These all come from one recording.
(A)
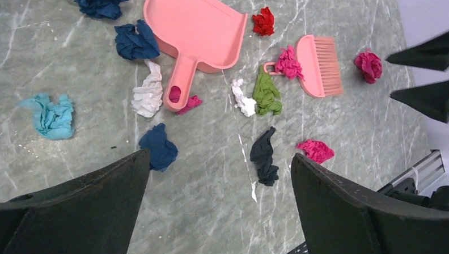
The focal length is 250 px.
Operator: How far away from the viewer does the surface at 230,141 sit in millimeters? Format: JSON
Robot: {"result_mm": 366}
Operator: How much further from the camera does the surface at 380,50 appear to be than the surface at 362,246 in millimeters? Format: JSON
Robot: {"result_mm": 522}
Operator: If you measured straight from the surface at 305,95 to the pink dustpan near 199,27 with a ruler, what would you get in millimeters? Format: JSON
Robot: {"result_mm": 226}
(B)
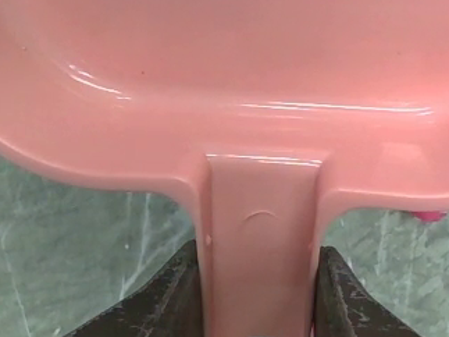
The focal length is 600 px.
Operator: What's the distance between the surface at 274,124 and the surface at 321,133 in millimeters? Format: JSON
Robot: {"result_mm": 11}
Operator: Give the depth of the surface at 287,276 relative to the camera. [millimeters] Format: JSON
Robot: {"result_mm": 130}
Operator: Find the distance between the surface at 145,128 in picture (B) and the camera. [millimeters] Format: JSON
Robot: {"result_mm": 135}
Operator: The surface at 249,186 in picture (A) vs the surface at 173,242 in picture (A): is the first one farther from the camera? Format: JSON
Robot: {"result": true}
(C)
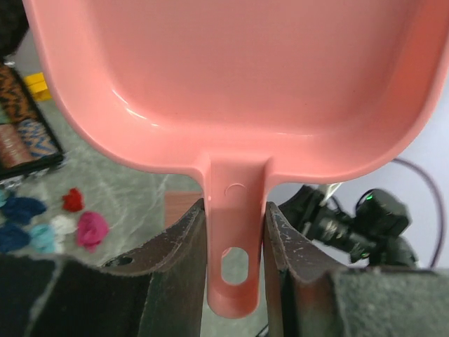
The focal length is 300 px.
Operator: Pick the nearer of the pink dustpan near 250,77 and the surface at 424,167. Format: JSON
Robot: {"result": "pink dustpan near 250,77"}
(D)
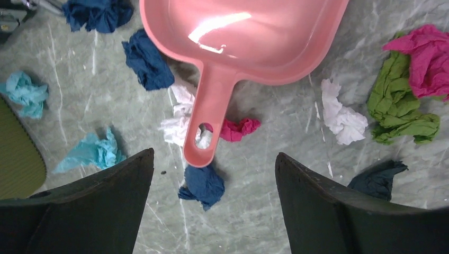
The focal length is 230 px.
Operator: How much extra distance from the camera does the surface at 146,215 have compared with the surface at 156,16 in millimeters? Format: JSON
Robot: {"result_mm": 120}
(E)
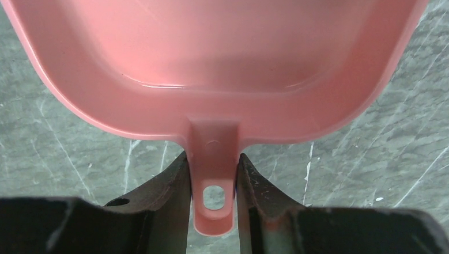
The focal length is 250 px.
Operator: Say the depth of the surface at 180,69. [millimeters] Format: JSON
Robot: {"result_mm": 137}
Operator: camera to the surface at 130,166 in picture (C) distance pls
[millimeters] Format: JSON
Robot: {"result_mm": 123}
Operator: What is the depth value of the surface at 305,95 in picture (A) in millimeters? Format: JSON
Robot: {"result_mm": 449}
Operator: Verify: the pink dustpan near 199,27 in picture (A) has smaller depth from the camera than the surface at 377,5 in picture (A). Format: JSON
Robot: {"result": true}
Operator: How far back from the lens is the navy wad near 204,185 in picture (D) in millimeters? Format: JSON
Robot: {"result_mm": 234}
